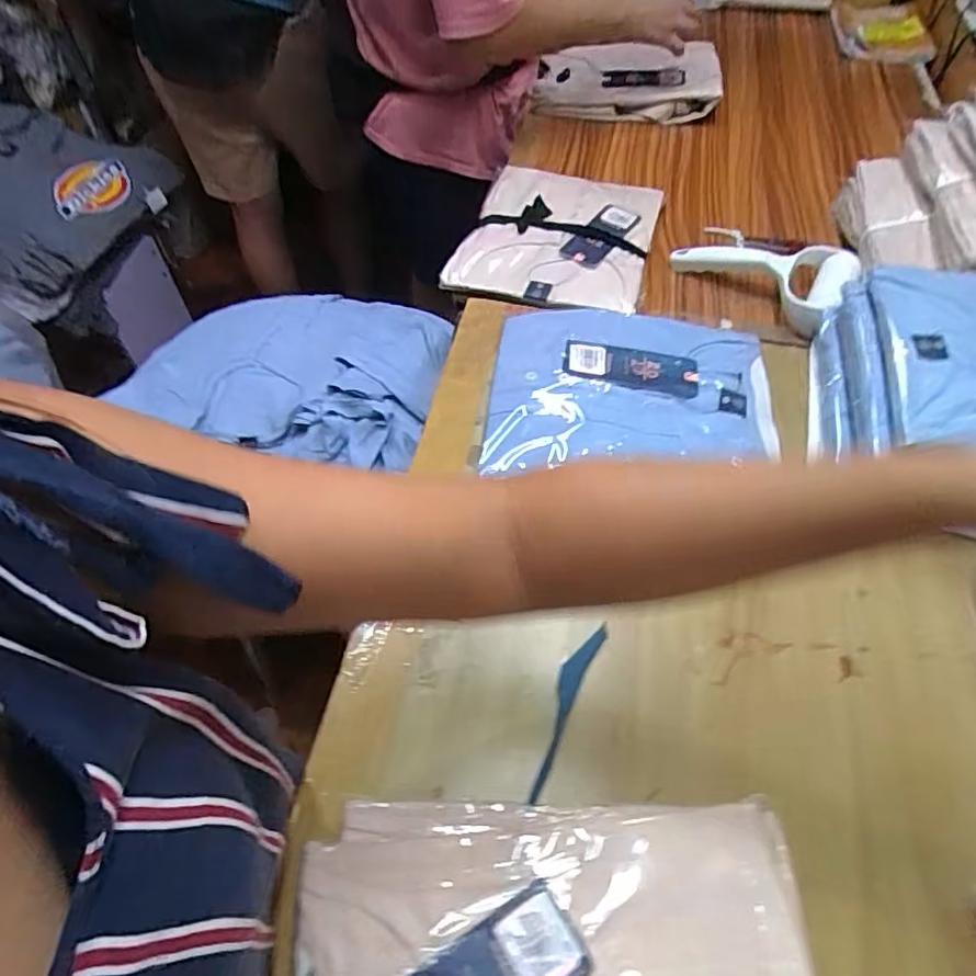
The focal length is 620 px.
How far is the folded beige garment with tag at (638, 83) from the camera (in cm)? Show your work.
Edge pixels: (533, 88), (722, 82)
Real size: about 28.3 cm
Size in pixels = sqrt((722 - 533)^2 + (88 - 82)^2) = 189 px
Distance from the camera = focal length * real size / size in pixels = 620 * 28.3 / 189 = 92.8 cm
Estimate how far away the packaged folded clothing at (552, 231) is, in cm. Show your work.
Edge pixels: (444, 266), (639, 298)
Real size: about 22.3 cm
Size in pixels = sqrt((639 - 444)^2 + (298 - 266)^2) = 198 px
Distance from the camera = focal length * real size / size in pixels = 620 * 22.3 / 198 = 69.8 cm
